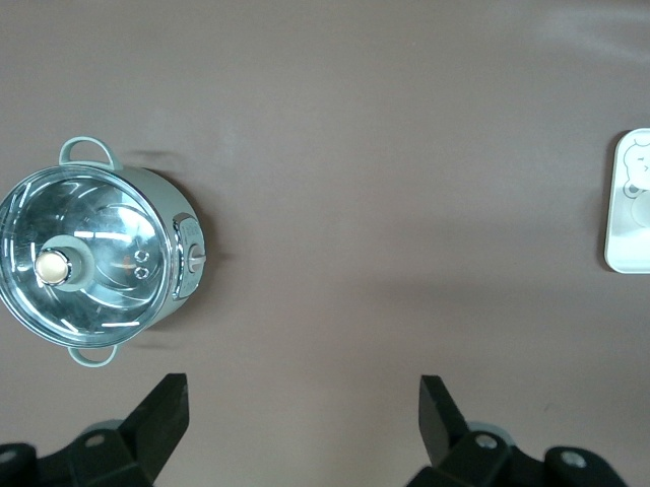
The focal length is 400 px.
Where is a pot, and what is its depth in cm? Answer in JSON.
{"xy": [103, 244], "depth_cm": 57.5}
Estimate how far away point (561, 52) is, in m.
0.58
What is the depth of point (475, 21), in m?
0.58
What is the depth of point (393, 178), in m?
0.61
